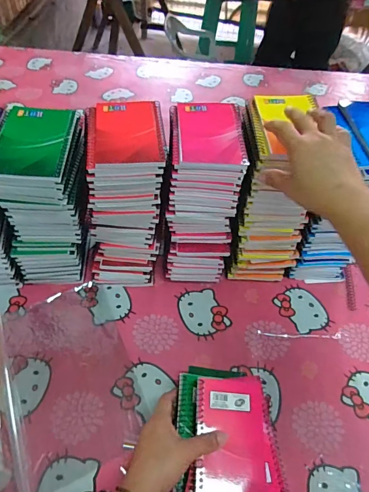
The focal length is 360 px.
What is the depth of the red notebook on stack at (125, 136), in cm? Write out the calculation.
Edge pixels: (94, 132), (163, 132)
Actual size: about 8.8 cm
Size in pixels = 163 - 94 = 69 px
Depth = focal length * actual size / size in pixels = 360 * 8.8 / 69 = 45.9 cm
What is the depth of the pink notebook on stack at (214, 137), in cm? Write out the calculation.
Edge pixels: (172, 148), (245, 148)
Actual size: about 9.5 cm
Size in pixels = 245 - 172 = 73 px
Depth = focal length * actual size / size in pixels = 360 * 9.5 / 73 = 46.8 cm
